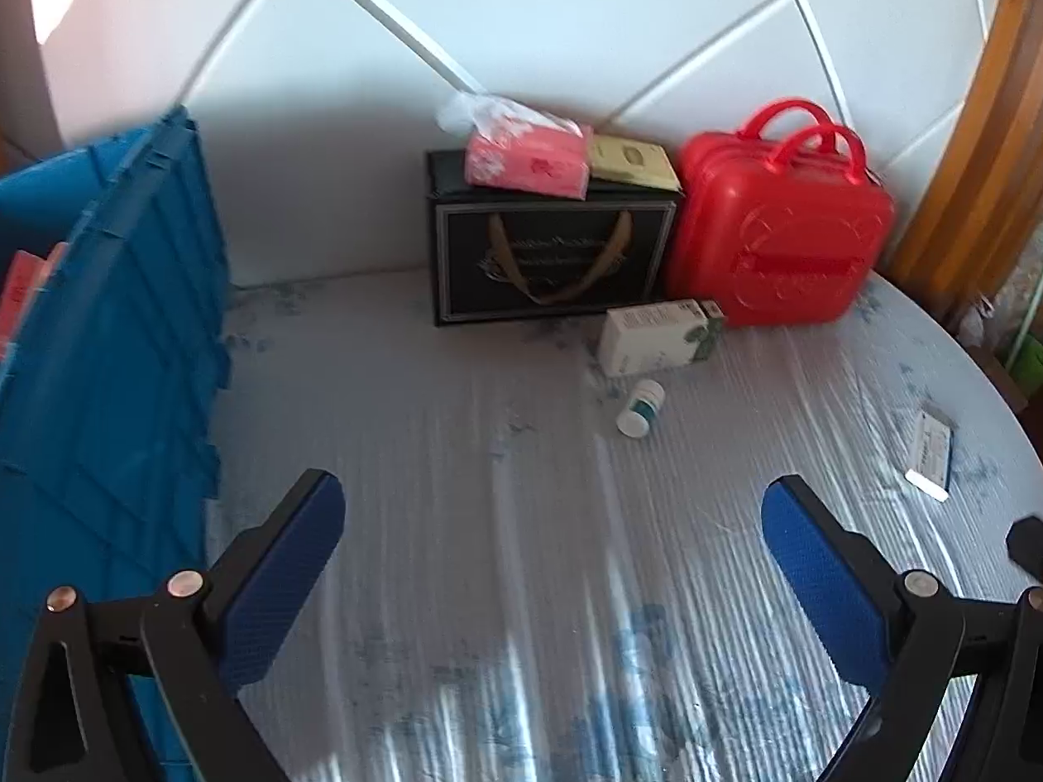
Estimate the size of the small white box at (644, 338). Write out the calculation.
Actual size: about 13.3 cm
Opposite edges: (599, 345), (712, 330)
Size in the image = sqrt((712 - 599)^2 + (345 - 330)^2) = 114 px
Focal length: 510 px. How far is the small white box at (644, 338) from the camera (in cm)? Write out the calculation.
Distance from the camera = focal length * actual size / size in the image = 510 * 13.3 / 114 = 59.5 cm
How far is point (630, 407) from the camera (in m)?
0.512
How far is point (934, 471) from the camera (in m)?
0.490
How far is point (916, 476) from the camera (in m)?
0.489
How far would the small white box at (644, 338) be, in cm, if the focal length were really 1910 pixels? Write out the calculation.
Distance from the camera = focal length * actual size / size in the image = 1910 * 13.3 / 114 = 222.8 cm
